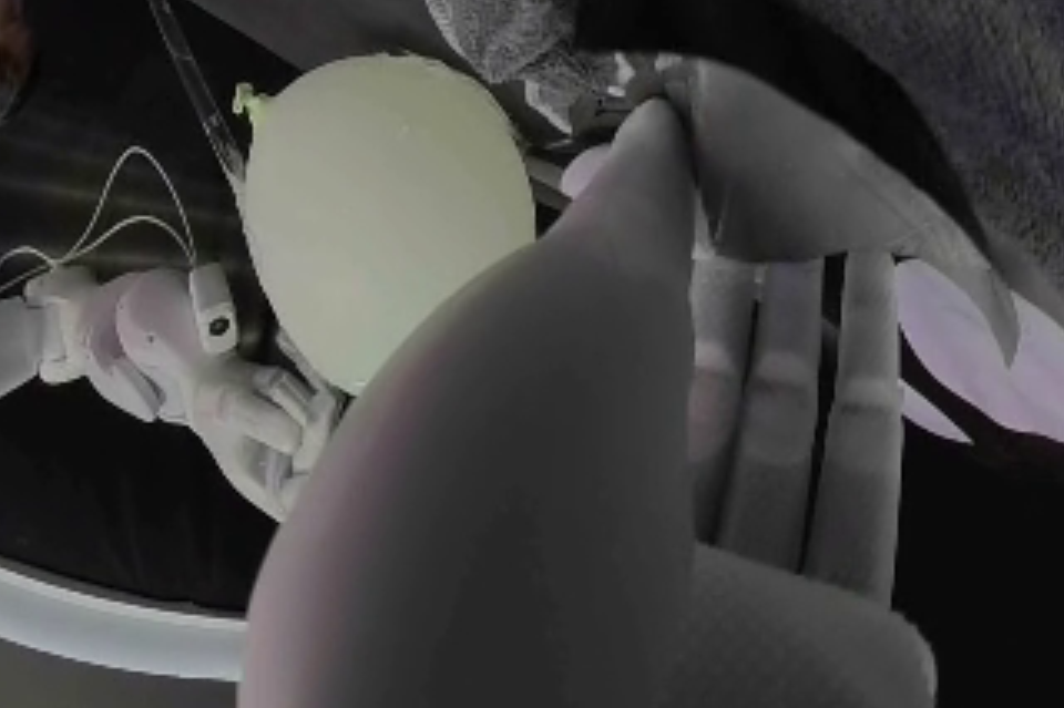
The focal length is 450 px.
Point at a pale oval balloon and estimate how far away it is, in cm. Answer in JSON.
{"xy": [374, 187], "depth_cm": 19.7}
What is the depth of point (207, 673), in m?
1.038
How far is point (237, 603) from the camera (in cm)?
126.3
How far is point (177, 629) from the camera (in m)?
1.060
